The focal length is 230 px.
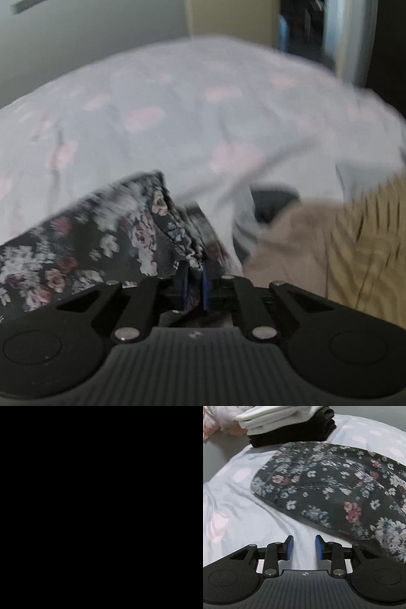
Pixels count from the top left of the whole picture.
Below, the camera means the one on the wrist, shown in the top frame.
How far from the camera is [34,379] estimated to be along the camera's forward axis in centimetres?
2.9

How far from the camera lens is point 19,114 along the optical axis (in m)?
0.55

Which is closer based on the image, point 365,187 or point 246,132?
point 365,187

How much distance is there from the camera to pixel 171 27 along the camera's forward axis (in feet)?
3.99

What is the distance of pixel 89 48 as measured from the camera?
1.11 m

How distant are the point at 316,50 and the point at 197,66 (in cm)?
296.4

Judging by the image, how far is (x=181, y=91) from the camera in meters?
0.44

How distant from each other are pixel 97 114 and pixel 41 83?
1.24 meters

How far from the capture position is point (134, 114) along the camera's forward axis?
396 millimetres

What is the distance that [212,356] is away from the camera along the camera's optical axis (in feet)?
0.15

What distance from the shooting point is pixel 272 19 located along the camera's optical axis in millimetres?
1372

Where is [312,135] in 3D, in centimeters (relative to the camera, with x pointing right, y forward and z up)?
(16.8, 32.1, 10.5)

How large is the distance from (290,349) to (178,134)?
328 mm

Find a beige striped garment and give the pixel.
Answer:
(356, 266)

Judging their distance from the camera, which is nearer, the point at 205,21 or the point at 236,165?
the point at 236,165

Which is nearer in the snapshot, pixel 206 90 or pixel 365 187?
pixel 365 187

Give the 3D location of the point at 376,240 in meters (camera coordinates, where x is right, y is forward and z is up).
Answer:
(0.130, 0.138, -0.026)

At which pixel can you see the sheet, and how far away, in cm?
(169,109), 39.2 cm

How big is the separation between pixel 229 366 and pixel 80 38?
1657 mm
